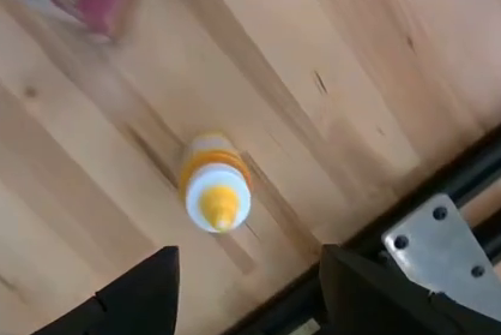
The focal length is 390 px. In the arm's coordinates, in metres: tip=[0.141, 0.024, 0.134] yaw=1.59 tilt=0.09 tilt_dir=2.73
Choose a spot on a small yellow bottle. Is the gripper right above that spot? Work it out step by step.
Small yellow bottle: pixel (215, 181)
Spot straight below the gripper: (244, 215)
Offset right in the image ≈ -0.012 m
Offset up in the image ≈ 0.012 m
Image right, in the arm's axes = (cos(yaw), sin(yaw)) = (cos(1.59), sin(1.59)) = (-0.019, 1.000)
Image up, in the arm's axes = (-sin(yaw), cos(yaw)) = (-1.000, -0.019)
Move = offset right × image right + offset up × image up = -0.012 × (-0.019, 1.000) + 0.012 × (-1.000, -0.019) = (-0.012, -0.012) m
New position = tip + move = (0.141, 0.024) + (-0.012, -0.012) = (0.129, 0.012) m
Length of the move = √((-0.012)² + (-0.012)²) = 0.017 m
Lined up (within 0.02 m)? 0.017 < 0.02, so yes
